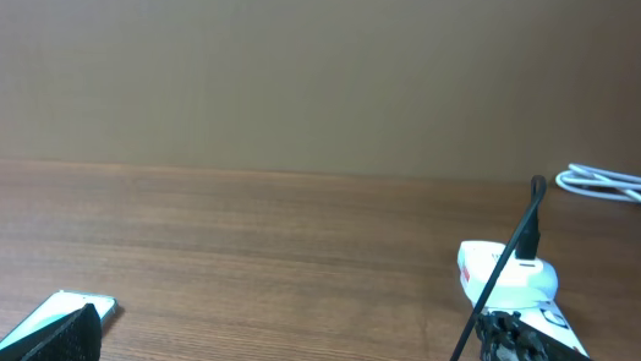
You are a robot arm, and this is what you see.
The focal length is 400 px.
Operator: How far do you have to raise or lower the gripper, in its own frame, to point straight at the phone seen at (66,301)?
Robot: down: 0.177 metres
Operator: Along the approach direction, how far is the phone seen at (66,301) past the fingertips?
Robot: 0.210 metres
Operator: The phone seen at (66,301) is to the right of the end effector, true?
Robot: no
